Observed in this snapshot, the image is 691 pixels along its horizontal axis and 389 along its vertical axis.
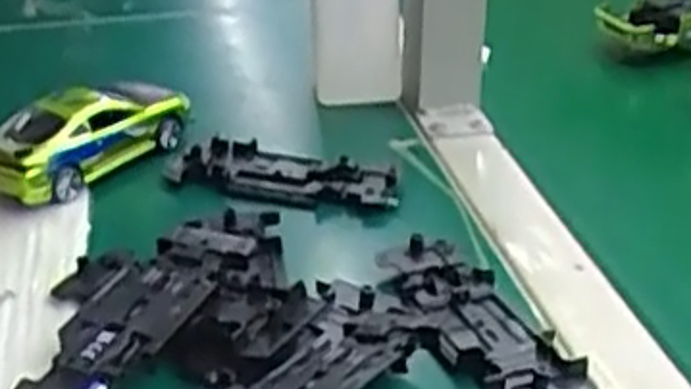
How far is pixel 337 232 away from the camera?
0.590m

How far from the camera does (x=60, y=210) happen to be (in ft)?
2.001

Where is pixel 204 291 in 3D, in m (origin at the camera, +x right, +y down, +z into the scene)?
(-0.060, 0.042, 0.502)

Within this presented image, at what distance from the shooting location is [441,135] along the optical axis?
0.689 meters

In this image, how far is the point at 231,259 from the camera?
523mm

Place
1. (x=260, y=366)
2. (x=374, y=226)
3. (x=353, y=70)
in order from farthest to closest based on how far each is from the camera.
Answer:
(x=353, y=70)
(x=374, y=226)
(x=260, y=366)

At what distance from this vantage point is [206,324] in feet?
1.601

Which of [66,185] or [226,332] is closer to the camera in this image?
[226,332]

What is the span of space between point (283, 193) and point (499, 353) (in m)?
0.171

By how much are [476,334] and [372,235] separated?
0.311 ft

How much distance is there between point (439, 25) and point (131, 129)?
40.8 centimetres

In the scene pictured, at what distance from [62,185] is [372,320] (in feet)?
0.671

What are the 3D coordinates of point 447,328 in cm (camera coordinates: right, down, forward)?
(4.5, 5.9, 51.5)

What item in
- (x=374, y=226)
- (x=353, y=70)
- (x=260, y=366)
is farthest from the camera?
(x=353, y=70)

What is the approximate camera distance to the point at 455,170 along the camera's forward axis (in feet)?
2.177

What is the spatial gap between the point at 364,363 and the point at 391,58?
317 mm

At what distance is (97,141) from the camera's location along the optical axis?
0.638 meters

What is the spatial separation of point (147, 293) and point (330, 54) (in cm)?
24.3

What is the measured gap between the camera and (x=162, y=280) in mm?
516

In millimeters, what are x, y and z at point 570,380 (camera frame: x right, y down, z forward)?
(91, 75, 470)

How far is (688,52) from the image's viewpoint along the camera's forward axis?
80.1 cm

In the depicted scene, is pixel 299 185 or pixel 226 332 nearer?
pixel 226 332

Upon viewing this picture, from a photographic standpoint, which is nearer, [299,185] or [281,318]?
[281,318]
